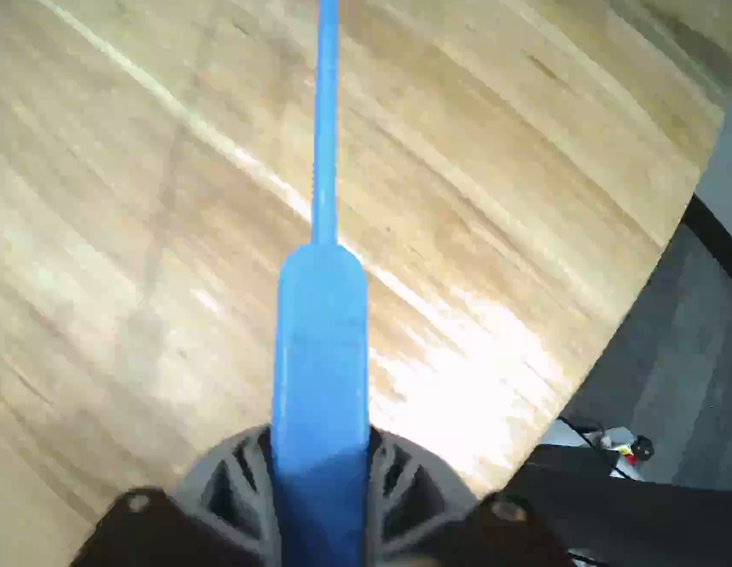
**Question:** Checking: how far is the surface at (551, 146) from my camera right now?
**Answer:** Roughly 0.299 m.

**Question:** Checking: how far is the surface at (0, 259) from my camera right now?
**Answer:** Roughly 0.186 m.

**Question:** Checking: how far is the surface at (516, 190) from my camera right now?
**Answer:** Roughly 0.279 m.

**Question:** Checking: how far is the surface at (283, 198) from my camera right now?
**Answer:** Roughly 0.236 m.

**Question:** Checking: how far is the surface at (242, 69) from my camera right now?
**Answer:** Roughly 0.253 m.

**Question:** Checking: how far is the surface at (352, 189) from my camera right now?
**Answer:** Roughly 0.249 m.

